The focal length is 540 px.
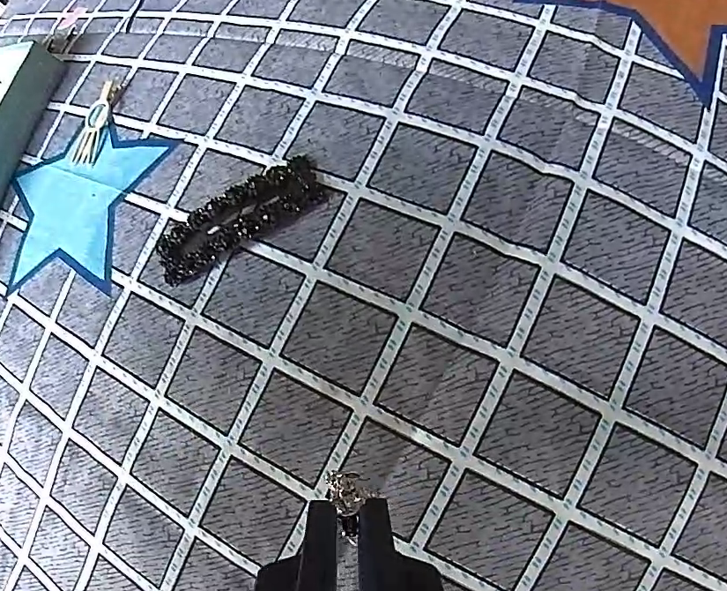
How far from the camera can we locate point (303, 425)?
0.204 m

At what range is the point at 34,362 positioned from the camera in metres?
0.248

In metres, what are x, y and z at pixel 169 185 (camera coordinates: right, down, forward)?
(-0.094, -0.056, 0.252)

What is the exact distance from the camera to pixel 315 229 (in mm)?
225

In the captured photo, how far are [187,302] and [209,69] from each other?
5.16 inches

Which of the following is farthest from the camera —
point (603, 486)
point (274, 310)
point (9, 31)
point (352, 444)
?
point (9, 31)

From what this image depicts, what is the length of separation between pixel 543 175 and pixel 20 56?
1.119 ft

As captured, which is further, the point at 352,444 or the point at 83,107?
the point at 83,107

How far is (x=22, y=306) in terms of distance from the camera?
0.857 feet

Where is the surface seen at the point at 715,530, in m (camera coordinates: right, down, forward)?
(0.131, 0.080, 0.155)

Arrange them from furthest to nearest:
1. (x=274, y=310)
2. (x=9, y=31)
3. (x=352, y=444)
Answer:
(x=9, y=31)
(x=274, y=310)
(x=352, y=444)

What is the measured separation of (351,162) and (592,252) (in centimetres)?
10.6

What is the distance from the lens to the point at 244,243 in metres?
0.231

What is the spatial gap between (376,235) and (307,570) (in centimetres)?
15.3

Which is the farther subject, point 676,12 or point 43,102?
point 43,102

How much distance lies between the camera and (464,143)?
21.8 cm

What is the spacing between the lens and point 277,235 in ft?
0.749

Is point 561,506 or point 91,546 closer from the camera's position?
point 561,506

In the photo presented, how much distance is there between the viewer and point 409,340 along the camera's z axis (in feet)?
0.662

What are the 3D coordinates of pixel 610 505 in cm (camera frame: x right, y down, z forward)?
(8.9, 7.1, 16.8)

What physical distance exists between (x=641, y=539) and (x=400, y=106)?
200mm

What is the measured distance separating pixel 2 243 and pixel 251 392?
0.671 feet

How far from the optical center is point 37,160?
29.2 centimetres
